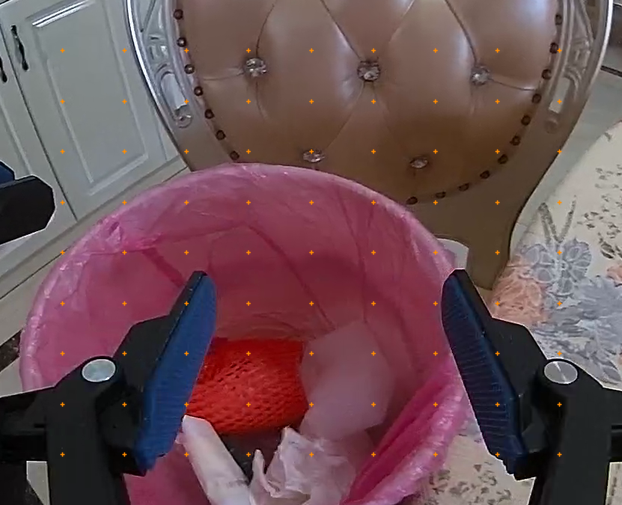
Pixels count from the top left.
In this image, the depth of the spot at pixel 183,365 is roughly 10 cm.
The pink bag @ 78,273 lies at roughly 26 cm from the camera.
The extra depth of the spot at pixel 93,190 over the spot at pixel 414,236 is 110 cm.
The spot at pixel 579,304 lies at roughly 26 cm from the camera.
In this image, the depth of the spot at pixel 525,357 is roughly 8 cm.
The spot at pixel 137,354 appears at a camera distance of 9 cm.
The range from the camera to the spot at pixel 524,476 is 7 cm.
